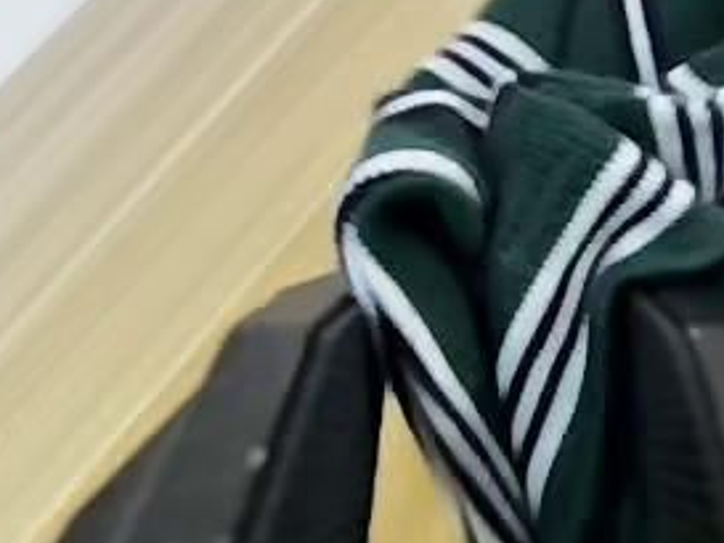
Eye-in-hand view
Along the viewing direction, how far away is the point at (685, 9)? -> Close to 10.7cm.
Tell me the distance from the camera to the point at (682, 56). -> That's 10.5cm.
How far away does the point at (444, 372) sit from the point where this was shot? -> 8.0cm from the camera.
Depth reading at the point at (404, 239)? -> About 8.6cm.
